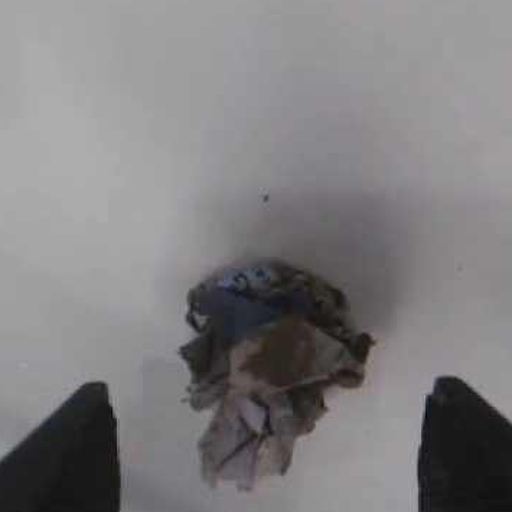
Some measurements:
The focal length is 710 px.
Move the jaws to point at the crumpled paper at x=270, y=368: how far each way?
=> 0.1 centimeters right, 0.4 centimeters up
